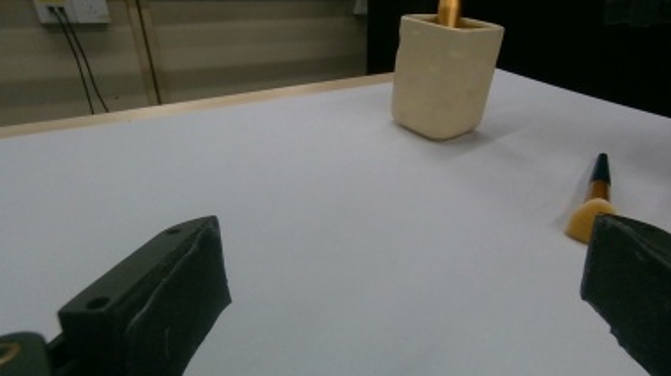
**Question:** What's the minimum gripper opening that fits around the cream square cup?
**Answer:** roughly 0.096 metres

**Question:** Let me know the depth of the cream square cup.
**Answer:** roughly 0.346 metres

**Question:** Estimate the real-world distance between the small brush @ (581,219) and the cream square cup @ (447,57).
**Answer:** roughly 0.181 metres

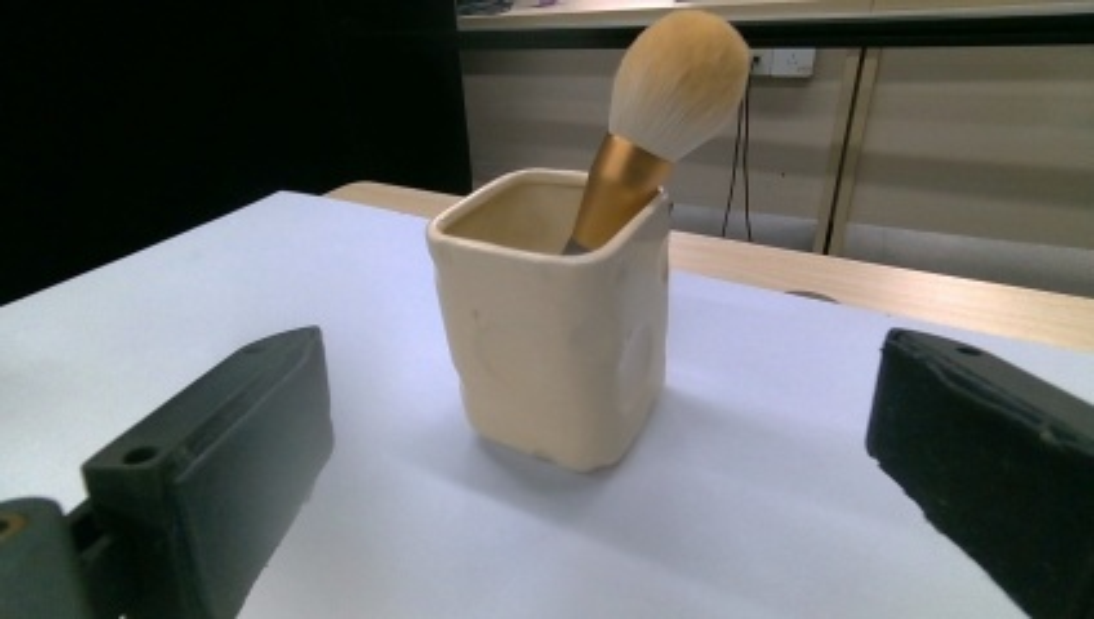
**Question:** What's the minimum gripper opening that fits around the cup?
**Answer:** roughly 0.093 metres

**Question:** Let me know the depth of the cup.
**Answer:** roughly 0.197 metres

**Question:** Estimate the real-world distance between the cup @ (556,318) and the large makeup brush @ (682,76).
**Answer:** roughly 0.096 metres

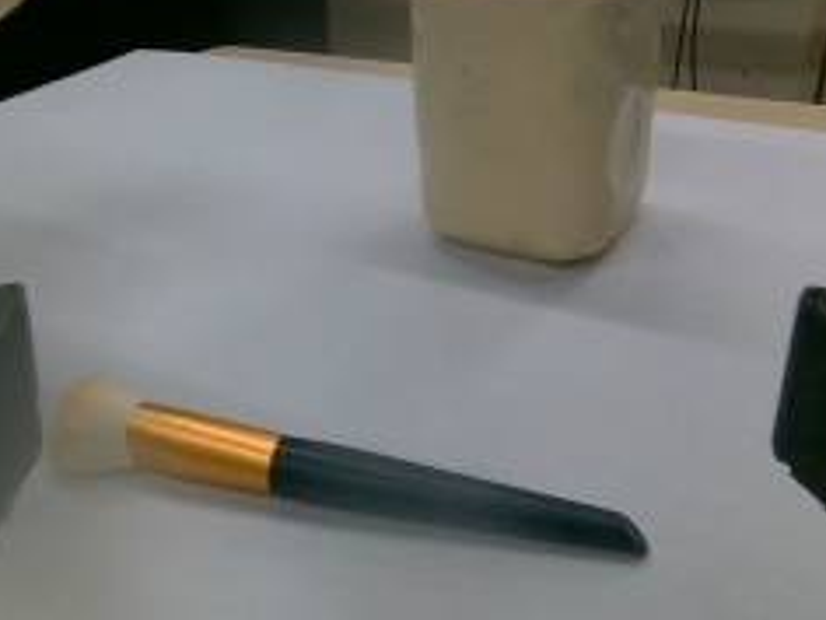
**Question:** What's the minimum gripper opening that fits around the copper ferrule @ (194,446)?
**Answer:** roughly 0.017 metres

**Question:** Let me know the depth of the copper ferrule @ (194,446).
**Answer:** roughly 0.217 metres

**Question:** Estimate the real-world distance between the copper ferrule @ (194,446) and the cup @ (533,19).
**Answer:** roughly 0.177 metres

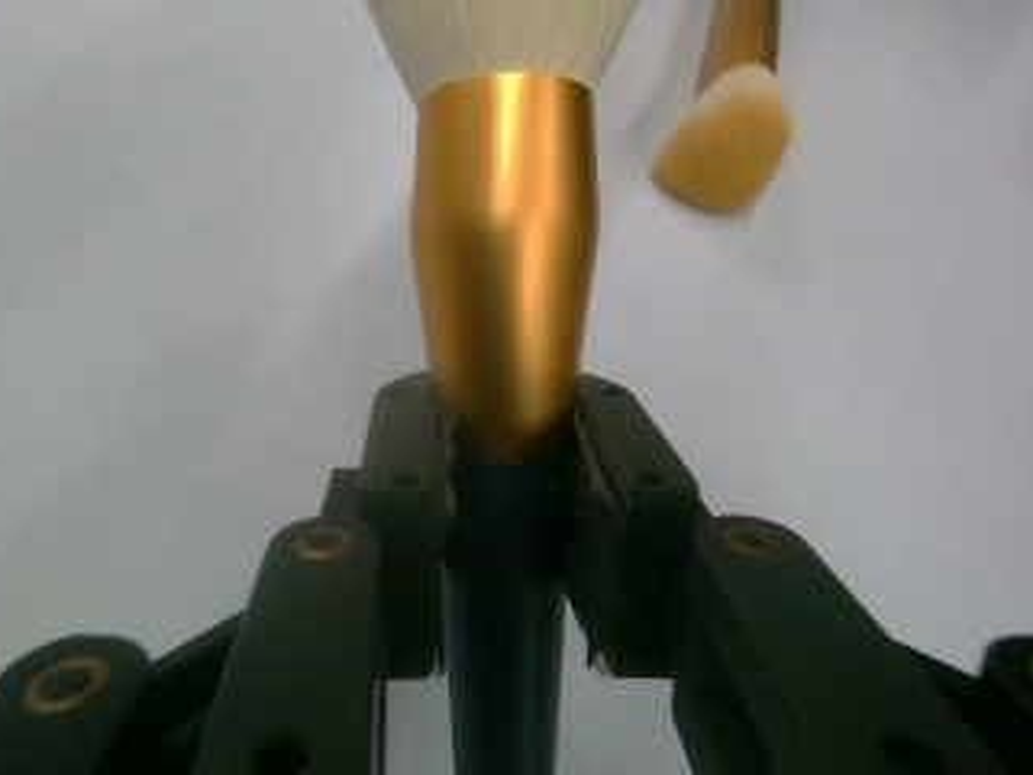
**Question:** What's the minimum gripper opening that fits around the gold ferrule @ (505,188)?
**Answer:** roughly 0.020 metres

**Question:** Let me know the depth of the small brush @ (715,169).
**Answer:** roughly 0.180 metres

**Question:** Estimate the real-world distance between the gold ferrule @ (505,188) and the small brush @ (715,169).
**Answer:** roughly 0.133 metres

